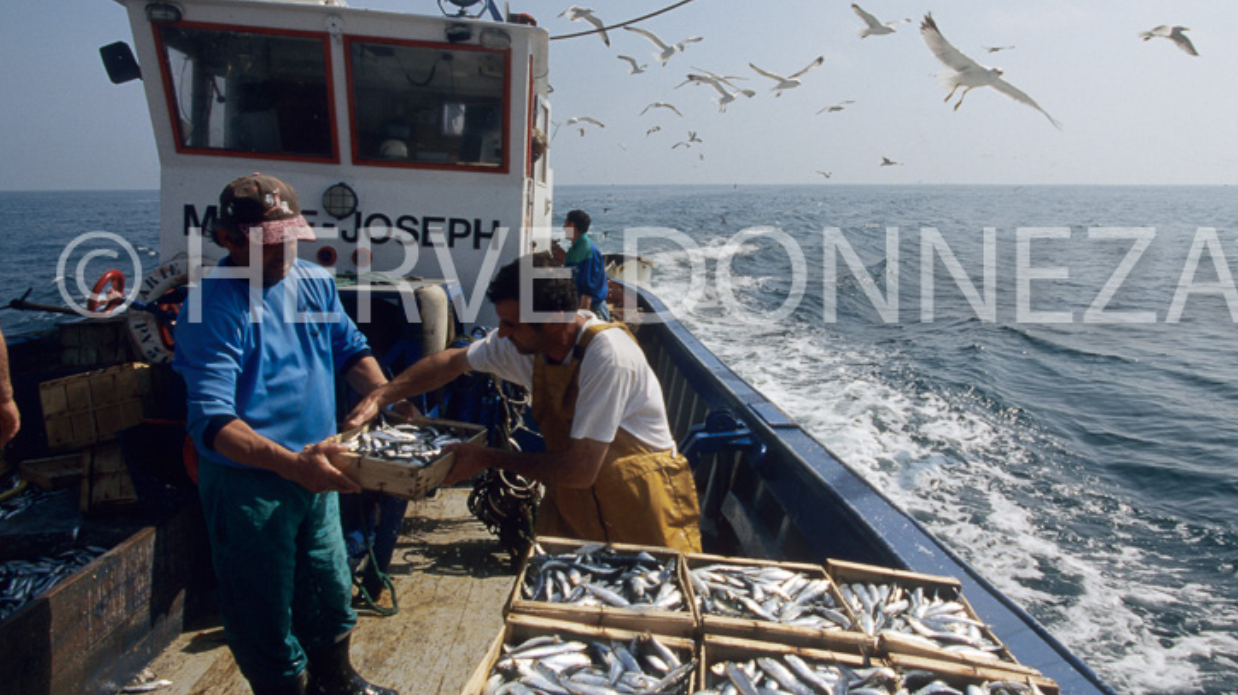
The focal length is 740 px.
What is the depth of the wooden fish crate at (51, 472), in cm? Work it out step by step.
Opposite edges: (18, 475), (83, 465)
Actual size: about 37.8 cm
Size in pixels = sqrt((83 - 18)^2 + (475 - 465)^2) = 66 px
Distance from the camera = focal length * actual size / size in pixels = 740 * 37.8 / 66 = 423.8 cm
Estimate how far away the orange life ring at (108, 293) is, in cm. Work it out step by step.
Opposite edges: (107, 270), (107, 312)
Actual size: about 29.9 cm
Size in pixels = 312 - 270 = 42 px
Distance from the camera = focal length * actual size / size in pixels = 740 * 29.9 / 42 = 526.8 cm
